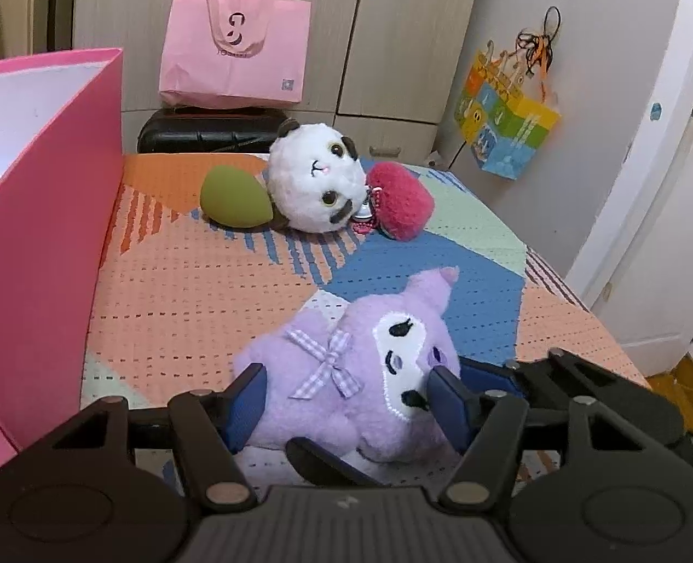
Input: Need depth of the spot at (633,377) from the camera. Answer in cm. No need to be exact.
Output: 24 centimetres
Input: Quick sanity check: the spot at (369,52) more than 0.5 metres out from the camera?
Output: Yep
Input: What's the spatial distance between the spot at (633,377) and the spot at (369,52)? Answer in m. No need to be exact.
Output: 1.01 metres
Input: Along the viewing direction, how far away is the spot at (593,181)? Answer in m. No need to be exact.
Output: 0.68 metres
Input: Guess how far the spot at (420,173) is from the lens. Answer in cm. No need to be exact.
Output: 44 centimetres
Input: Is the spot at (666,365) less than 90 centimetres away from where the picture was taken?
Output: Nope
